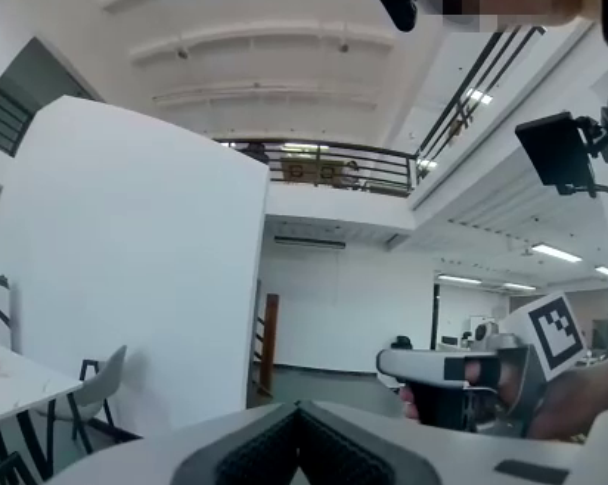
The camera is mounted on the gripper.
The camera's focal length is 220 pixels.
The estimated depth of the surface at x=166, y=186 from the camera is 1.4 m.
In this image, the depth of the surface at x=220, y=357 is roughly 1.1 m.
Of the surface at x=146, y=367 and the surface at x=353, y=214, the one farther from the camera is the surface at x=353, y=214.
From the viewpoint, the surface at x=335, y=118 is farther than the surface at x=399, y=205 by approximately 2.5 m.
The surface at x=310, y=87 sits 4.7 m from the camera.
